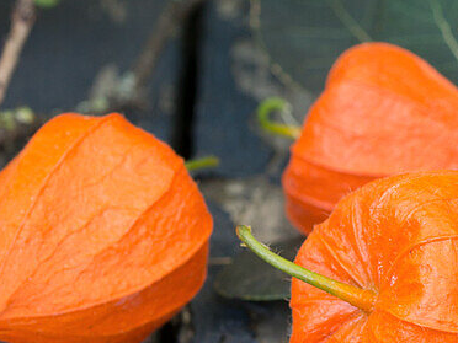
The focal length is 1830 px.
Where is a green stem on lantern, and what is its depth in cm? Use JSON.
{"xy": [309, 275], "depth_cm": 28.1}
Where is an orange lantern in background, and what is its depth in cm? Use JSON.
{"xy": [393, 133], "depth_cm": 31.1}
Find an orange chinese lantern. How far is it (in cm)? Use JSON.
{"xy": [441, 315], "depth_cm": 27.5}
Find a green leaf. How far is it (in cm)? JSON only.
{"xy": [392, 12], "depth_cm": 33.8}
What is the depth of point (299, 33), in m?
0.344
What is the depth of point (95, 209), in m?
0.295
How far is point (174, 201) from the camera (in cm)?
30.0
